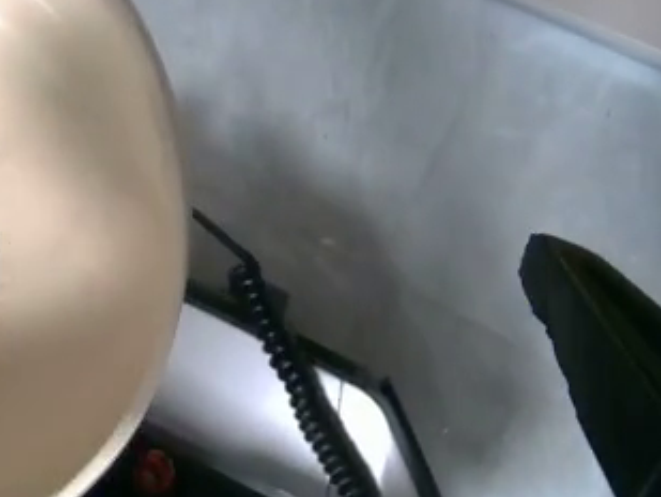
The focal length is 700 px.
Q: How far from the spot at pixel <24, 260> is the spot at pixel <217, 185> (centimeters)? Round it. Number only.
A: 54
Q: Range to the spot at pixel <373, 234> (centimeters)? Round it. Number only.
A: 70
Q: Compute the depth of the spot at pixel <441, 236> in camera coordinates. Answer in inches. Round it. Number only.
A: 27
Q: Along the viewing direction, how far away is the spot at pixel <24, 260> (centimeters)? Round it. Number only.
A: 17
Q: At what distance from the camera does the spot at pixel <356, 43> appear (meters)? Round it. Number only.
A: 0.69
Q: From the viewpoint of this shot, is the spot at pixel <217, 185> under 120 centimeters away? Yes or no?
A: Yes
